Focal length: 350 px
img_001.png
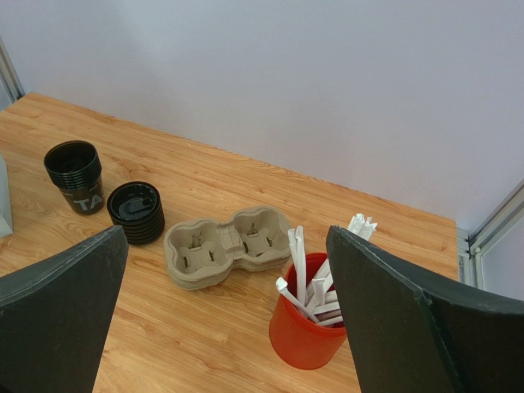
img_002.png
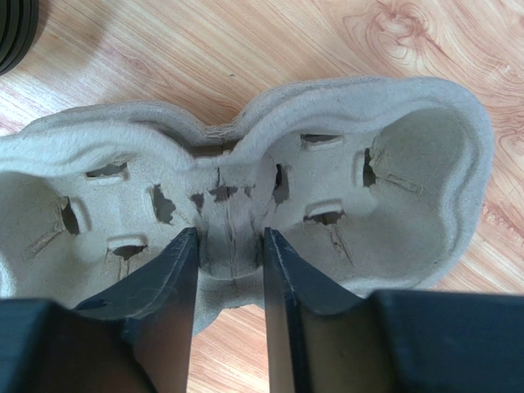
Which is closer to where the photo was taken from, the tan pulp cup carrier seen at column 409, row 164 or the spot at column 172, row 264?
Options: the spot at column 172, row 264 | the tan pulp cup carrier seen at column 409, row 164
the spot at column 172, row 264

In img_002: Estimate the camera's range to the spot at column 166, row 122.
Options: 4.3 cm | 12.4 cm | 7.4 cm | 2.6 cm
12.4 cm

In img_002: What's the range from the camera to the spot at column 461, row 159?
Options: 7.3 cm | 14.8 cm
14.8 cm

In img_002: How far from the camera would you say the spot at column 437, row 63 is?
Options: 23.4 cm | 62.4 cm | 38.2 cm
23.4 cm

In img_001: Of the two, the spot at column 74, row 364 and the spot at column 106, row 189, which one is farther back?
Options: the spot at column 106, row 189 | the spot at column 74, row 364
the spot at column 106, row 189

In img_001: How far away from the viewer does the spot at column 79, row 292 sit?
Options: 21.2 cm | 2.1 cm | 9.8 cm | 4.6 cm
9.8 cm

